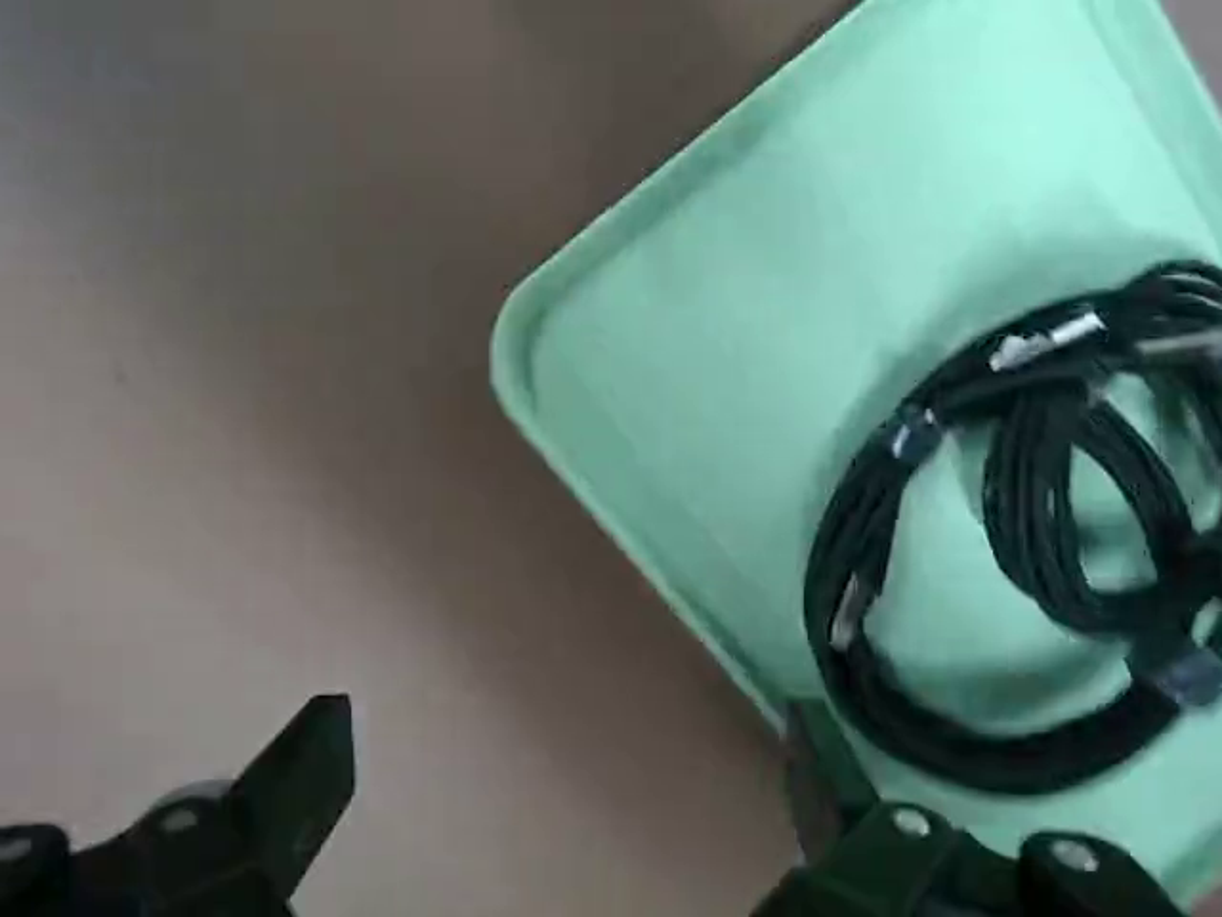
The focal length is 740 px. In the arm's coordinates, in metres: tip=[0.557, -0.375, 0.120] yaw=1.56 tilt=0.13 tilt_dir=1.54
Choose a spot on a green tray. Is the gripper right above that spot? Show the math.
Green tray: at (957, 163)
Where the gripper would land: (554, 562)
Offset right in the image ≈ 0.151 m
Offset up in the image ≈ 0.148 m
Image right, in the arm's axes = (cos(yaw), sin(yaw)) = (cos(1.56), sin(1.56)) = (0.011, 1.000)
Image up, in the arm's axes = (-sin(yaw), cos(yaw)) = (-1.000, 0.011)
Move = offset right × image right + offset up × image up = 0.151 × (0.011, 1.000) + 0.148 × (-1.000, 0.011) = (-0.146, 0.153) m
Goal = tip + move = (0.557, -0.375) + (-0.146, 0.153) = (0.411, -0.222) m
Distance to move = √((-0.146)² + 0.153²) = 0.211 m
Lined up (within 0.02 m)? 0.211 ≥ 0.02, so no
